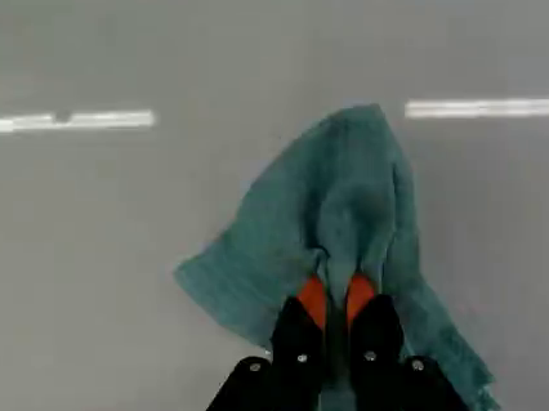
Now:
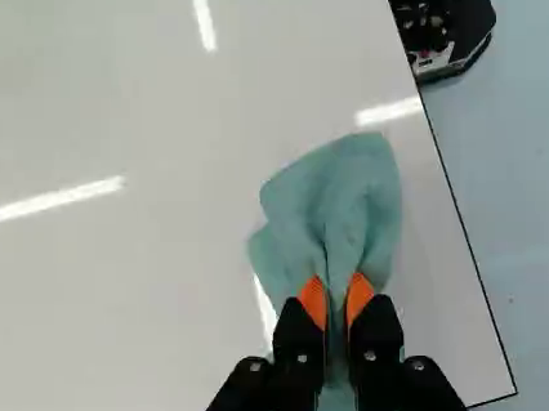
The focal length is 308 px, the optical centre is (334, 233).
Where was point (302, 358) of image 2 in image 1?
on the gripper
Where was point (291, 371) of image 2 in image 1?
on the gripper
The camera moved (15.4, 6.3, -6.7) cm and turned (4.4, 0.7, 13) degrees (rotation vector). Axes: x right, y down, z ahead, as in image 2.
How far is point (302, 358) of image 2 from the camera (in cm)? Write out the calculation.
Match in image 1: it moves with the camera, so can't triangulate
Depth ≈ 12.4 cm
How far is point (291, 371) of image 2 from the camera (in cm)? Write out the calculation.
Match in image 1: it moves with the camera, so can't triangulate
Depth ≈ 12.0 cm
